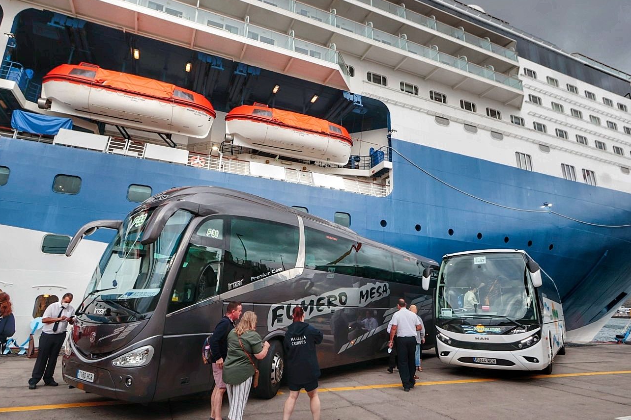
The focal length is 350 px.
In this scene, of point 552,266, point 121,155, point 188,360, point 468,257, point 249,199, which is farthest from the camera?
point 552,266

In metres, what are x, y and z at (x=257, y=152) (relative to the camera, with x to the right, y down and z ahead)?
(-2.33, -2.31, 13.89)

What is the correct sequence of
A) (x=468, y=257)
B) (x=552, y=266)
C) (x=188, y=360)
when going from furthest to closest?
(x=552, y=266) → (x=468, y=257) → (x=188, y=360)

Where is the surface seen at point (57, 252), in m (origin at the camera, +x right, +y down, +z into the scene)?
(-6.60, 1.08, 8.98)

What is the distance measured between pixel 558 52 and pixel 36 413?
30.2 m

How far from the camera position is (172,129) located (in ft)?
38.1

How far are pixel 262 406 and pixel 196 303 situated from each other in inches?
71.2

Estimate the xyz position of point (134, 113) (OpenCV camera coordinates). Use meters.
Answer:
(-5.70, -3.05, 10.94)

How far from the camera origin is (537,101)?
1996 cm

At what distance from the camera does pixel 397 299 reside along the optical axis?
9028 mm

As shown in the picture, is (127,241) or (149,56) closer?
(127,241)

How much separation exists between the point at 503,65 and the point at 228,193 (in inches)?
757

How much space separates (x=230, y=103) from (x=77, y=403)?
13239mm

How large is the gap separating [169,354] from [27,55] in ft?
48.3

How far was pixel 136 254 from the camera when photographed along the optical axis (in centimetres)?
487

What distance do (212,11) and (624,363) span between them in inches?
706

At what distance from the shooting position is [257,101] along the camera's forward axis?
617 inches

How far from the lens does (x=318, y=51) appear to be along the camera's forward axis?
13.7 meters

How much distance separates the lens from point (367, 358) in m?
8.03

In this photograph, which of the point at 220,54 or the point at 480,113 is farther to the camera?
the point at 480,113

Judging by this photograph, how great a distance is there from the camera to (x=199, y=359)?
476 cm

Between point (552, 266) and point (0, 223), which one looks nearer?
point (0, 223)

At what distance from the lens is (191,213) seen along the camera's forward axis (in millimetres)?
5023
